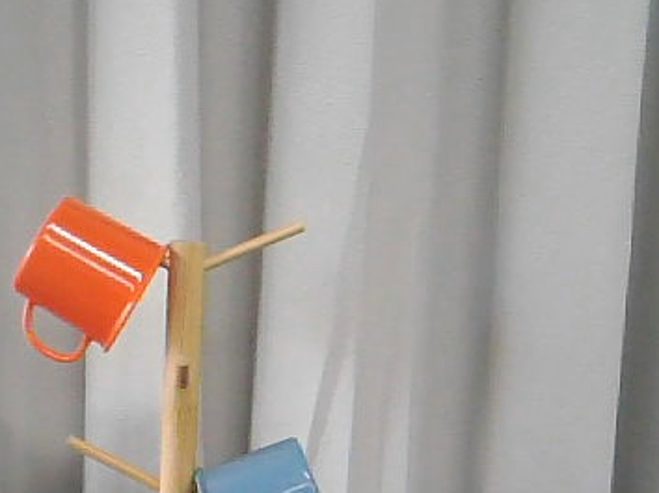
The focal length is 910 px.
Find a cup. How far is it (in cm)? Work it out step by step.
Pixel: (90, 265)
Opposite edges: (27, 254), (130, 315)
Size in the image = sqrt((130 - 27)^2 + (315 - 254)^2) = 120 px
Physical size: about 6.5 cm
Distance from the camera = focal length * physical size / size in the image = 910 * 6.5 / 120 = 49.3 cm
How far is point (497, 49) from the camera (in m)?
0.648
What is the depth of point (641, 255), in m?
0.670
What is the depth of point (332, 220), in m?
0.652
